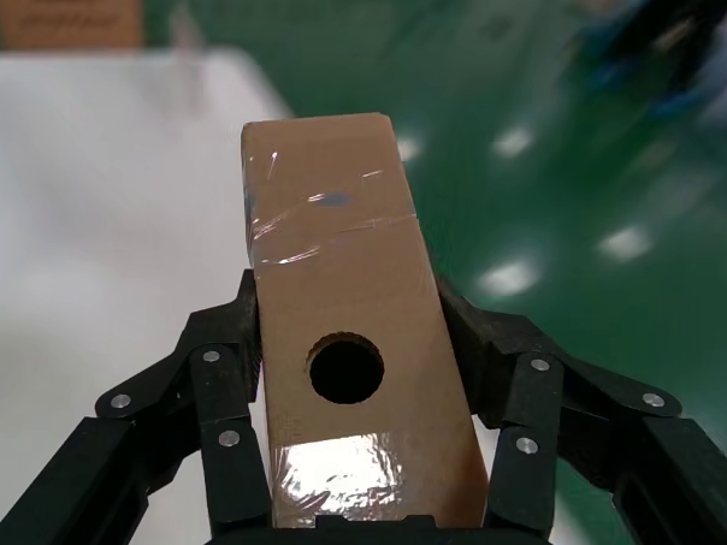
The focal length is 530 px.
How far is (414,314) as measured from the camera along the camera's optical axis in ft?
0.471

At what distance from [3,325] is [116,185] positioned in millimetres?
239

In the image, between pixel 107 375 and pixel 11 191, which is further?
pixel 11 191

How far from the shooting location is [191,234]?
0.637 meters

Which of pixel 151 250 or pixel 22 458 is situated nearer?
pixel 22 458

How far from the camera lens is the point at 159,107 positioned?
0.795 metres

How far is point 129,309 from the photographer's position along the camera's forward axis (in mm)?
545

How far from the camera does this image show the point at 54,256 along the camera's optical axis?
22.46 inches

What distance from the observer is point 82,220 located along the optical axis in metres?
0.613

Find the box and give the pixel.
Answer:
[341,313]

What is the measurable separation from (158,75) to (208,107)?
12.4cm

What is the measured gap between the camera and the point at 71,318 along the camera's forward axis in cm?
52.3

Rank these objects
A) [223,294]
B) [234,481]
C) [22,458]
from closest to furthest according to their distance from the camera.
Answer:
[234,481] < [22,458] < [223,294]

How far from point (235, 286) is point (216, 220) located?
0.113 metres

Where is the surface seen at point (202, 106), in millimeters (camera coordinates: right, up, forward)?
(-256, 265, 819)

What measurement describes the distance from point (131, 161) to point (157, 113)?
0.403ft

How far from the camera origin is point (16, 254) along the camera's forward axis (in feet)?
1.838

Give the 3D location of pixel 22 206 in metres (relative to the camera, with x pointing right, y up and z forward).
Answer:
(-0.420, 0.082, 0.609)
